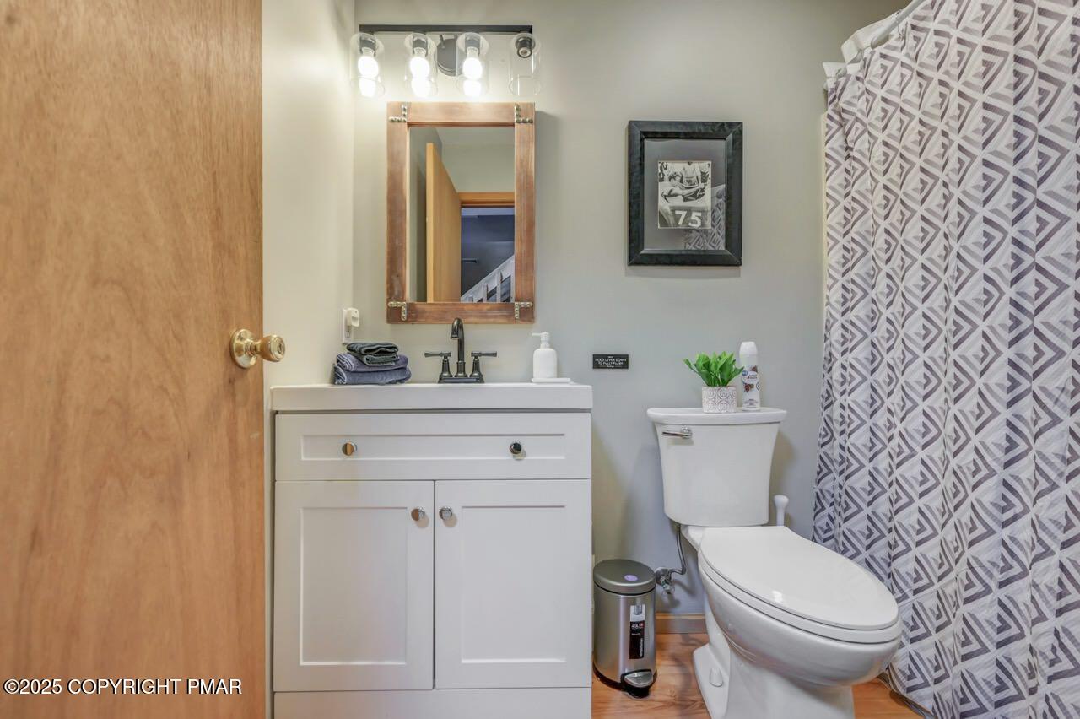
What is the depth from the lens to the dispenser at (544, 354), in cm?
139.0
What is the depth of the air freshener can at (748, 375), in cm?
134.7
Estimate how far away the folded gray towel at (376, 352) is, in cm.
130.5
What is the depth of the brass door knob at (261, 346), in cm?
74.2
